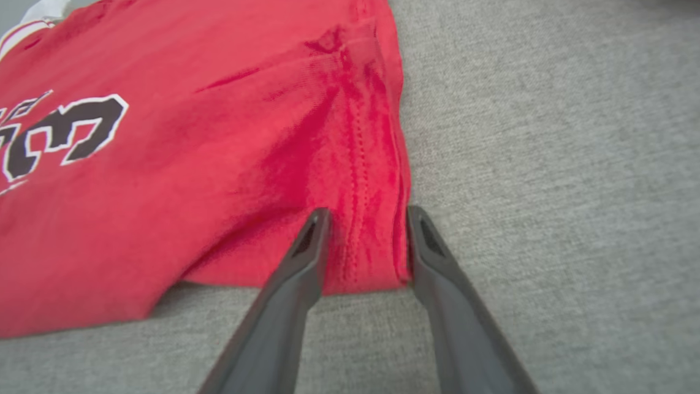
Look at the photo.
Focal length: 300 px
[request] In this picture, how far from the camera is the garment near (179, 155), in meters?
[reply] Somewhere near 0.128 meters.
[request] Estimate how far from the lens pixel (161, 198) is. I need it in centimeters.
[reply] Close to 12.0 centimeters.
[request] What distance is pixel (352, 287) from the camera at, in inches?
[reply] 3.8 inches or so.
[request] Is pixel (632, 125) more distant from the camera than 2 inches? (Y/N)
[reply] Y
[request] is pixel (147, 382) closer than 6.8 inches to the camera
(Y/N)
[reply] Y
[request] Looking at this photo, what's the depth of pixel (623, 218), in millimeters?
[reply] Approximately 83 millimeters.
